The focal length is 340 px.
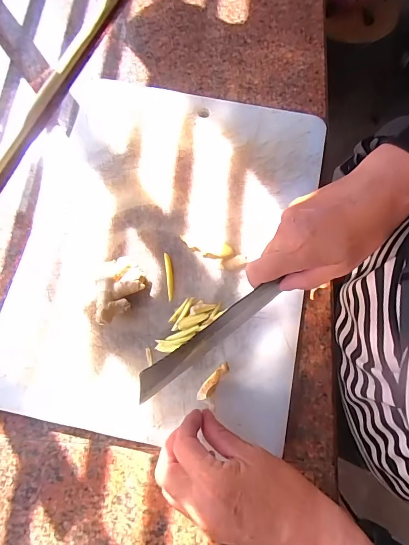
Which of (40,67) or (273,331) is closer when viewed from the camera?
(273,331)

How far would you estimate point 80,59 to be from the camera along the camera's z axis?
46.4cm

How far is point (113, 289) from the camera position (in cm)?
34.8

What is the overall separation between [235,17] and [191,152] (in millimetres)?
252

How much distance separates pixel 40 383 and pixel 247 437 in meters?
0.207

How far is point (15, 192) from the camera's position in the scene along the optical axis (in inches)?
16.62

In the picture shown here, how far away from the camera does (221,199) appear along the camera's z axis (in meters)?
0.401

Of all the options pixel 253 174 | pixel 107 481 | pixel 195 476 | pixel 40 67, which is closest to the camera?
pixel 195 476

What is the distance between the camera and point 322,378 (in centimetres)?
35.8

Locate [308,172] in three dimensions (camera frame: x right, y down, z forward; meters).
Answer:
(0.122, -0.118, 0.404)

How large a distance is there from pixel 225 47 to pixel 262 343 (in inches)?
16.29

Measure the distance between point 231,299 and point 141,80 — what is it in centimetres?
32.9

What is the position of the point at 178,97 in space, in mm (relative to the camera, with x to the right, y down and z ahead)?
(-33, -223, 439)

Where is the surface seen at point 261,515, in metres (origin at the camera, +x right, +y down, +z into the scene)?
(0.039, 0.165, 0.234)

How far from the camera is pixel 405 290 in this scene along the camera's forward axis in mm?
262

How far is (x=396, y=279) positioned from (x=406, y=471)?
0.152m

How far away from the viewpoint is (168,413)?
0.330 meters

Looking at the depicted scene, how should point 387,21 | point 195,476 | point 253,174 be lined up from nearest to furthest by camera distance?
point 195,476
point 253,174
point 387,21

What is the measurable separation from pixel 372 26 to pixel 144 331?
1337 mm

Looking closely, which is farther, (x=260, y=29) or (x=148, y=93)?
(x=260, y=29)

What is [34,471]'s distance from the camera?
0.336 metres

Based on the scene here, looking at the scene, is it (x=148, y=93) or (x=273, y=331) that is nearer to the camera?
(x=273, y=331)

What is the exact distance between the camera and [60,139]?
44.3 centimetres
